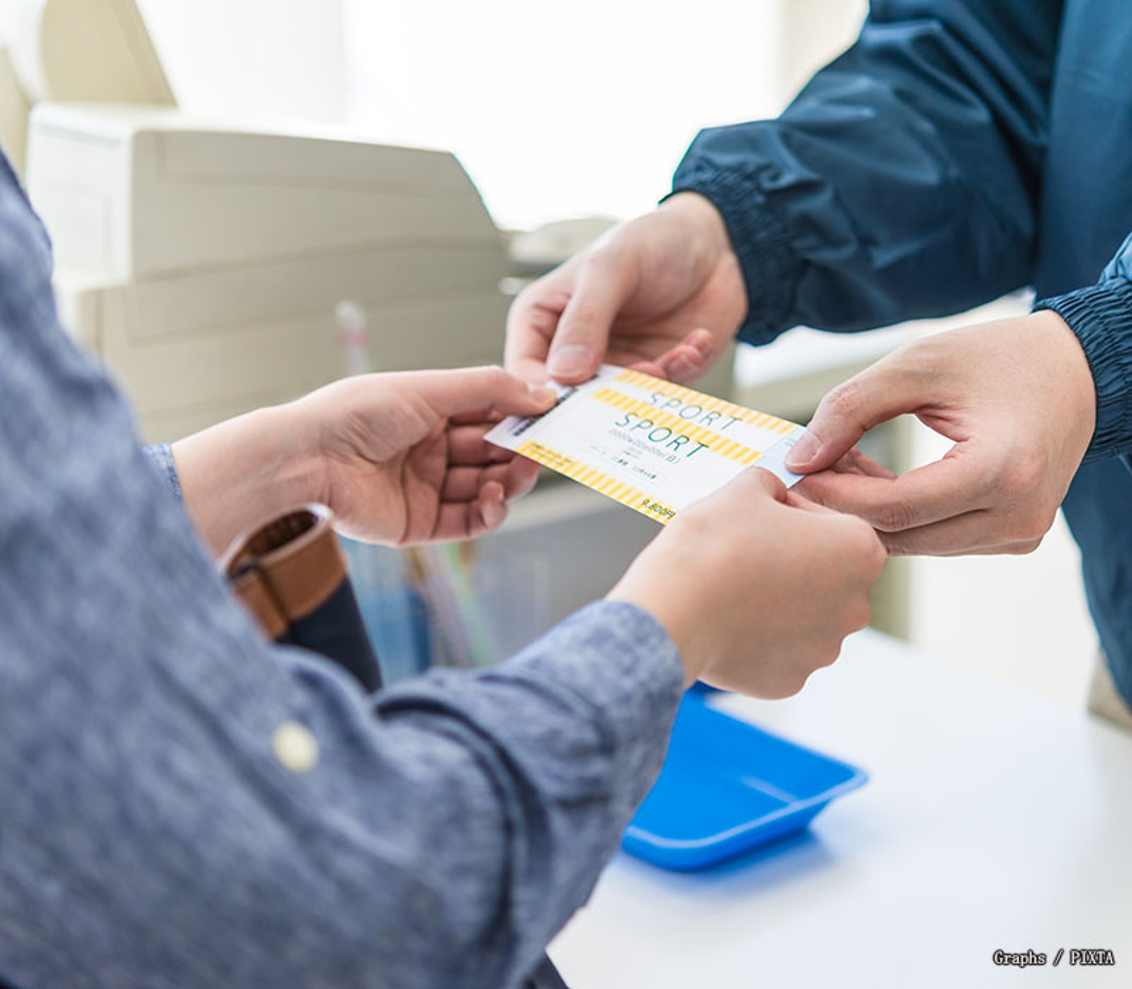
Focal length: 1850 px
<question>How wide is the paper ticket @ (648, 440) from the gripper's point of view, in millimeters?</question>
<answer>That'd be about 62 millimeters.</answer>
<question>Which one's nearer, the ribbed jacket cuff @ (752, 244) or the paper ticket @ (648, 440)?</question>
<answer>The paper ticket is closer to the camera.</answer>
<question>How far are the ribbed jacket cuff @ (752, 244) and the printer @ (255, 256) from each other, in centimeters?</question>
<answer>Roughly 30.9 centimeters in a straight line.</answer>
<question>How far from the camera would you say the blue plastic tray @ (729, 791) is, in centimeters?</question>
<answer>Around 99.8 centimeters.</answer>
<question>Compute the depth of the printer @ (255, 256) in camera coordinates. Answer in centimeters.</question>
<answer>Depth: 111.3 centimeters.</answer>
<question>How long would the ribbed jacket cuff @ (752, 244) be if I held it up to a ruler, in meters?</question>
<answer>It's 0.097 meters long.</answer>
